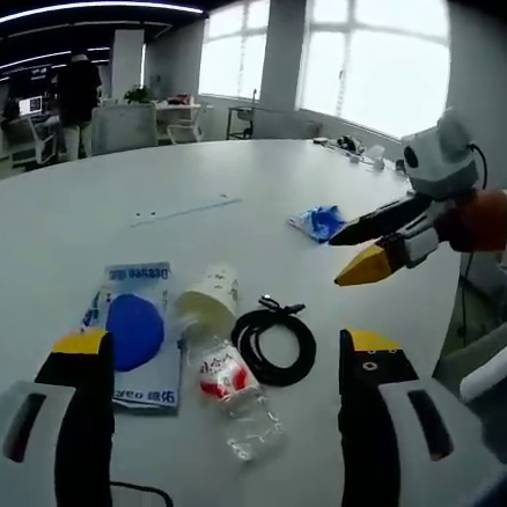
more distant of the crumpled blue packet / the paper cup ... The crumpled blue packet
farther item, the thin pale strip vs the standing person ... The standing person
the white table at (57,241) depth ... 40.5 centimeters
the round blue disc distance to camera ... 25.9 centimeters
